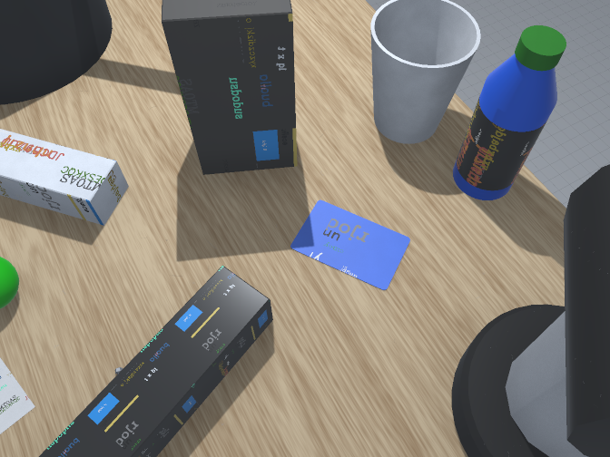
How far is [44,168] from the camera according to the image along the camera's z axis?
0.45 meters

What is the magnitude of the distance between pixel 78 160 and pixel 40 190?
3.7cm

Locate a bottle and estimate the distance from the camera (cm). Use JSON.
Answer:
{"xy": [510, 115], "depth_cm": 38.4}

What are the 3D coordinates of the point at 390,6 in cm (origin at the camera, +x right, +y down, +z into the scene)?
(7.1, -18.4, 45.1)

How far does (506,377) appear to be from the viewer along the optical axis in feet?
1.17

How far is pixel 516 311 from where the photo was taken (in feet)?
1.25

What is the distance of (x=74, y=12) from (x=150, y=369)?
1.126 feet

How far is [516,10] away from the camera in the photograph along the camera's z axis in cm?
166.9

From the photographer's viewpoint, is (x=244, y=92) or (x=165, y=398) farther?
(x=244, y=92)

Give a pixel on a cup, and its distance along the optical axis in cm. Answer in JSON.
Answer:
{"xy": [416, 86], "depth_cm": 43.0}

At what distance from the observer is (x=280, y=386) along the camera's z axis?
39.0cm

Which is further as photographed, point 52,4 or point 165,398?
point 52,4

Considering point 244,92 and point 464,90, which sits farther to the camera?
point 464,90

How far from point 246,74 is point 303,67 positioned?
0.18 metres

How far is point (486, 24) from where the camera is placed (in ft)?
5.37

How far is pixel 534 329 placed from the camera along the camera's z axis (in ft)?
1.22

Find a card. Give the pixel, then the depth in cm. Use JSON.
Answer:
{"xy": [351, 244], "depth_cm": 44.9}

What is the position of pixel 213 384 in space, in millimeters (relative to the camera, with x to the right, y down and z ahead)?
(-63, 108, 382)

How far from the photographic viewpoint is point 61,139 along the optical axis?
50.9 centimetres

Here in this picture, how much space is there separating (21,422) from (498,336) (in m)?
0.33
